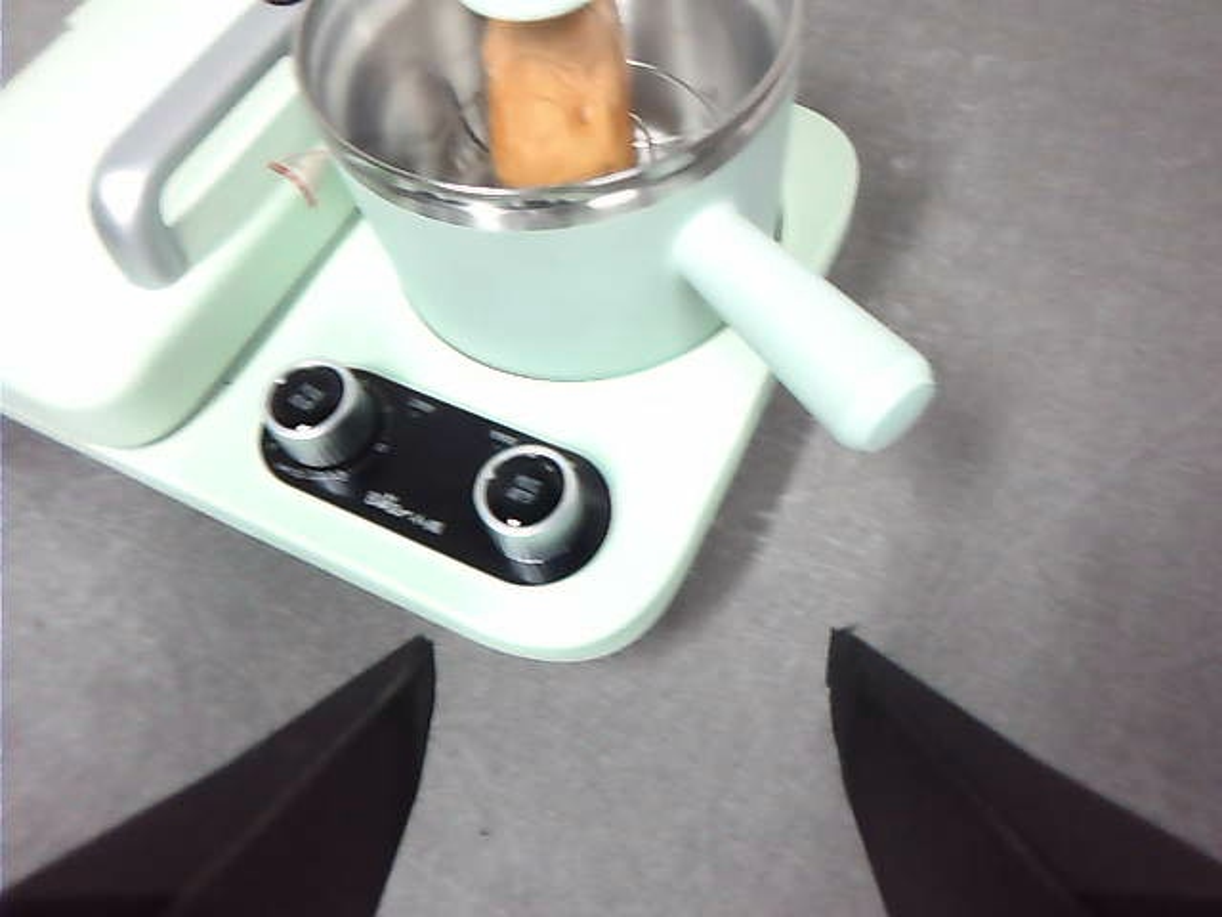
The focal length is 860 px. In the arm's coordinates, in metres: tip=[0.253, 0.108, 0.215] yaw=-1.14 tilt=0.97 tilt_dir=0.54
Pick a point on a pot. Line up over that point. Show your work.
Pot: pixel (573, 251)
Where the gripper would land: (712, 872)
Offset right in the image ≈ -0.026 m
Offset up in the image ≈ 0.145 m
Image right, in the arm's axes = (cos(yaw), sin(yaw)) = (cos(-1.14), sin(-1.14)) = (0.418, -0.909)
Image up, in the arm's axes = (-sin(yaw), cos(yaw)) = (0.909, 0.418)
Move = offset right * image right + offset up * image up = -0.026 * (0.418, -0.909) + 0.145 * (0.909, 0.418) = (0.121, 0.084) m
New position = tip + move = (0.253, 0.108) + (0.121, 0.084) = (0.374, 0.192) m
Distance to move = sqrt(0.121^2 + 0.084^2) = 0.147 m
Lined up already (within 0.02 m)? 0.147 >= 0.02, so no
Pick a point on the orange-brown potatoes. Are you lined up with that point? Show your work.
Orange-brown potatoes: pixel (556, 98)
Where the gripper would land: (712, 872)
Offset right in the image ≈ -0.030 m
Offset up in the image ≈ 0.193 m
Image right, in the arm's axes = (cos(yaw), sin(yaw)) = (cos(-1.14), sin(-1.14)) = (0.418, -0.909)
Image up, in the arm's axes = (-sin(yaw), cos(yaw)) = (0.909, 0.418)
Move = offset right * image right + offset up * image up = -0.030 * (0.418, -0.909) + 0.193 * (0.909, 0.418) = (0.163, 0.108) m
New position = tip + move = (0.253, 0.108) + (0.163, 0.108) = (0.416, 0.216) m
Distance to move = sqrt(0.163^2 + 0.108^2) = 0.196 m
Lined up (within 0.02 m)? 0.196 >= 0.02, so no
